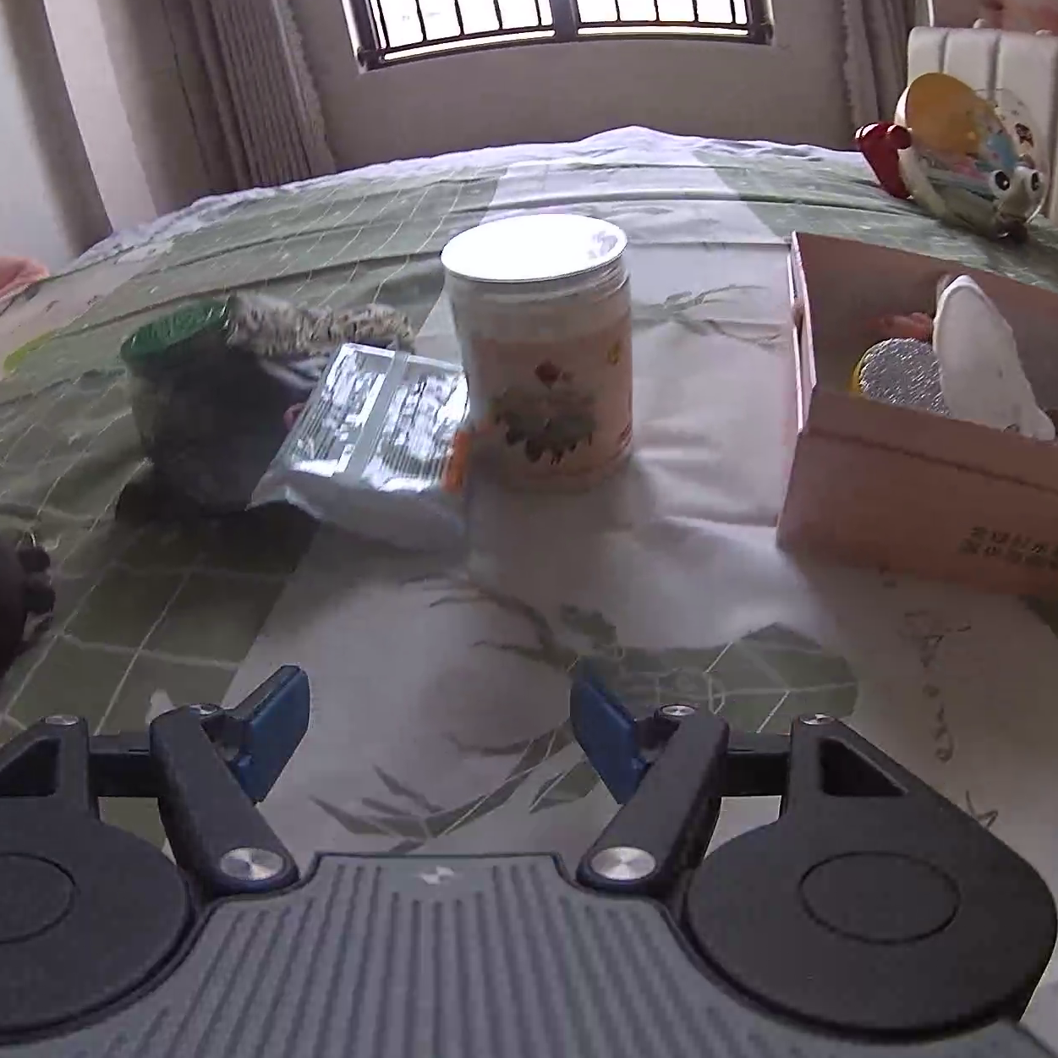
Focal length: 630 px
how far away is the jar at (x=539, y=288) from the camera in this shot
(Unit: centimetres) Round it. About 21 centimetres
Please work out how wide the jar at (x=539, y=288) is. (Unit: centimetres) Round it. About 7 centimetres
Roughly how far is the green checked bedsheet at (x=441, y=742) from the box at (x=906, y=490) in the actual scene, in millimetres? About 178 millimetres
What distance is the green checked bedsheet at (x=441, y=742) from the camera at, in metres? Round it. About 0.19 metres
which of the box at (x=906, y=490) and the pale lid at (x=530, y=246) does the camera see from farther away The pale lid
